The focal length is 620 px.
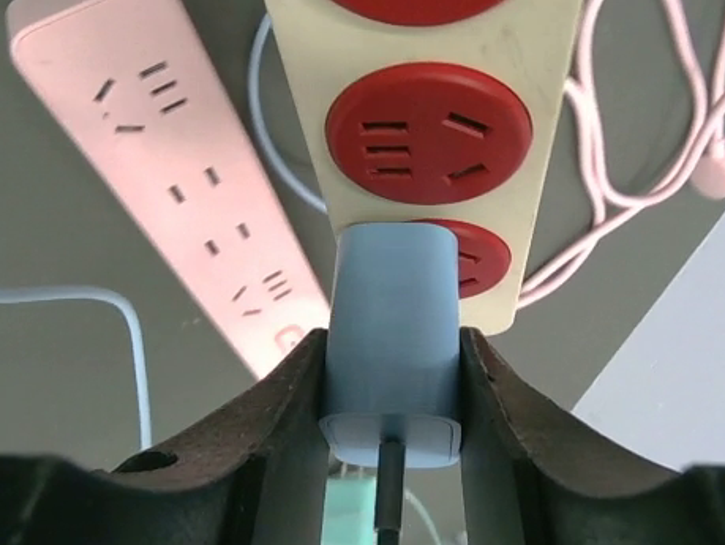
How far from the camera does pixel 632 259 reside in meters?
0.48

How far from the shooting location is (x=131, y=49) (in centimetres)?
17.0

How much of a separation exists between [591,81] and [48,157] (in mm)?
252

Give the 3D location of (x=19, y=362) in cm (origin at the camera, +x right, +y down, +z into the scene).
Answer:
(-13.4, 3.5, 25.3)

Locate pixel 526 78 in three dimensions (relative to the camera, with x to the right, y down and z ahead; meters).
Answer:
(0.026, -0.031, 0.095)

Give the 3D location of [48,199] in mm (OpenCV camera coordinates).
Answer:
(-106, -25, 215)

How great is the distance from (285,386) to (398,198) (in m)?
0.04

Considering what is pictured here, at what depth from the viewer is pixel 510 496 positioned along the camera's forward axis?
0.06 m

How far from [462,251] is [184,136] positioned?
10.1 centimetres

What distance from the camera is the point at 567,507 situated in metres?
0.04

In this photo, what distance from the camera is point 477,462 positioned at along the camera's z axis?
89 mm

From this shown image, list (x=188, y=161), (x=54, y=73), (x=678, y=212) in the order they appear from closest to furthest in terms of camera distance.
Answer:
(x=54, y=73) < (x=188, y=161) < (x=678, y=212)

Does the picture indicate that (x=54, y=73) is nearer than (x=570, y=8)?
No

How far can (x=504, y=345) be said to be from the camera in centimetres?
46.1

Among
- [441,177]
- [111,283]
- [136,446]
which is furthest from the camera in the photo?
[136,446]

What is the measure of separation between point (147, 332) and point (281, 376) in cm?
18.6

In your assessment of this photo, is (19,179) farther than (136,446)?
No

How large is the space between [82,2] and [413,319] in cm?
11.7

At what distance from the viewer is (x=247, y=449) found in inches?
3.09

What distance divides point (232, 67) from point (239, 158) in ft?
0.12

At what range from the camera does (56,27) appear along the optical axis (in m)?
0.16

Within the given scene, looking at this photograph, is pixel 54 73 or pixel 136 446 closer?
pixel 54 73

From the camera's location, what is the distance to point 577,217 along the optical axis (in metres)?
0.40
